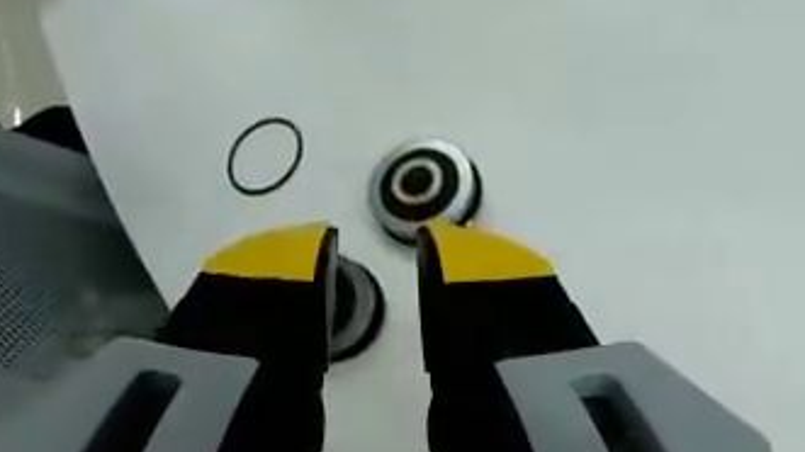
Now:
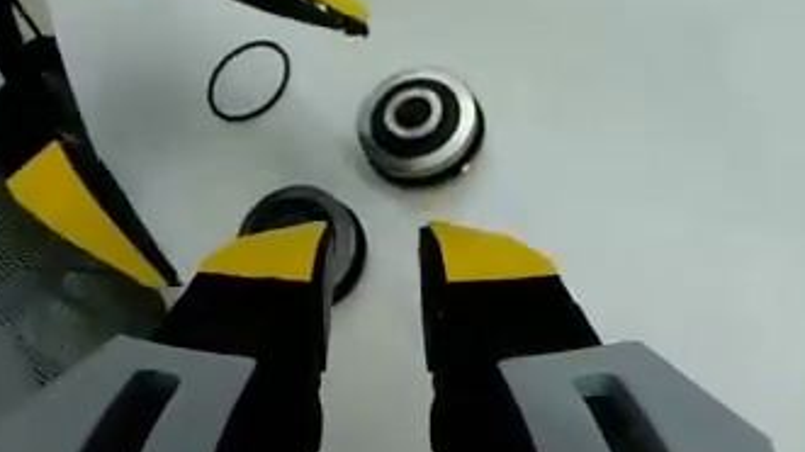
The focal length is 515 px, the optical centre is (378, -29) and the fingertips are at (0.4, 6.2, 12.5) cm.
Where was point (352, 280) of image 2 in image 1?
[369, 330]
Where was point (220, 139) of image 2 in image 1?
[242, 212]
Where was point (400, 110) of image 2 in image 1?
[405, 179]
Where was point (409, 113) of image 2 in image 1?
[413, 181]
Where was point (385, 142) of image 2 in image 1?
[393, 208]
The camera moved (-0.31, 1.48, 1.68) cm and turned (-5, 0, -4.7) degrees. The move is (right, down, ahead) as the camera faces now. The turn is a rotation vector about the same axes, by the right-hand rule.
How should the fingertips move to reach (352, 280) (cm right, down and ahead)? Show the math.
Match in image 1: (369, 330)
Lens distortion: too large to triangulate
Estimated depth ≈ 14.6 cm
Right of the camera ≈ -0.9 cm
Down from the camera ≈ 10.1 cm
Offset = (right, down, depth) - fingertips = (-0.9, 10.1, 14.6) - (0.4, 6.2, 12.5) = (-1.3, 3.9, 2.1) cm
Between the fingers? no
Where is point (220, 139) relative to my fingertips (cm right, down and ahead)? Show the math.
Match in image 1: (242, 212)
Lens distortion: too large to triangulate
Estimated depth ≈ 21.0 cm
Right of the camera ≈ -7.0 cm
Down from the camera ≈ 7.4 cm
Offset = (right, down, depth) - fingertips = (-7.0, 7.4, 21.0) - (0.4, 6.2, 12.5) = (-7.4, 1.2, 8.5) cm
Between the fingers? no
